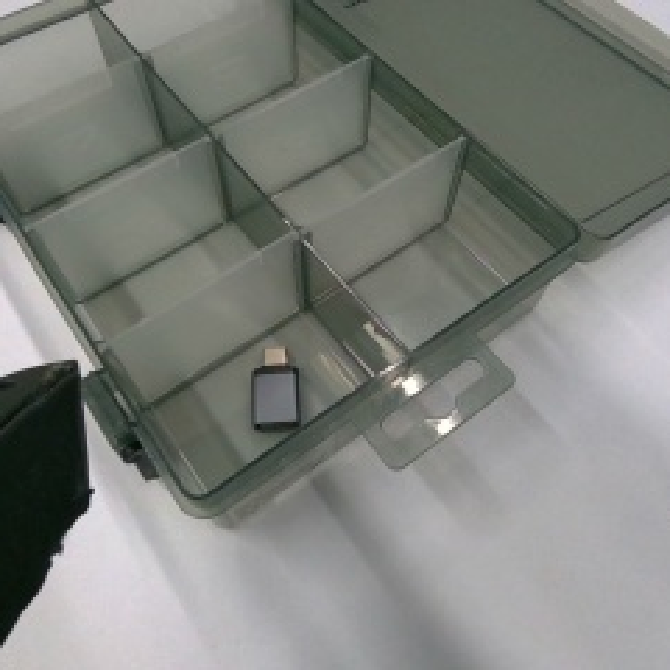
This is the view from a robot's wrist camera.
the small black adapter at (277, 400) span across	1.4cm
